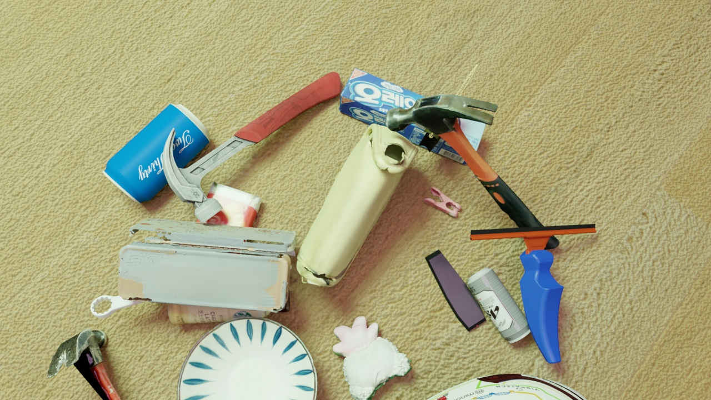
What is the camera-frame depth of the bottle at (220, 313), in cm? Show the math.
Edge pixels: (168, 315), (290, 305)
Real size across the line of sight ≈ 17.1 cm
Size in pixels = √((290 − 168)² + (315 − 305)²) = 122 px
Focal length ≈ 510 px
Distance from the camera = focal length × real size / size in pixels = 510 × 17.1 / 122 = 71.5 cm
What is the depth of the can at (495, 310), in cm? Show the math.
Edge pixels: (476, 272), (522, 338)
Real size across the line of sight ≈ 11.8 cm
Size in pixels = √((522 − 476)² + (338 − 272)²) = 80 px
Distance from the camera = focal length × real size / size in pixels = 510 × 11.8 / 80 = 75.2 cm
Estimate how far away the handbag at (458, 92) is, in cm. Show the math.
Edge pixels: (475, 65), (428, 151)
Real size across the line of sight ≈ 13.0 cm
Size in pixels = √((475 − 428)² + (151 − 65)²) = 98 px
Distance from the camera = focal length × real size / size in pixels = 510 × 13.0 / 98 = 67.7 cm
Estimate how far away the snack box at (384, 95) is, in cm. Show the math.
Edge pixels: (352, 72), (485, 125)
Real size across the line of sight ≈ 22.6 cm
Size in pixels = √((485 − 352)² + (125 − 72)²) = 143 px
Distance from the camera = focal length × real size / size in pixels = 510 × 22.6 / 143 = 80.6 cm
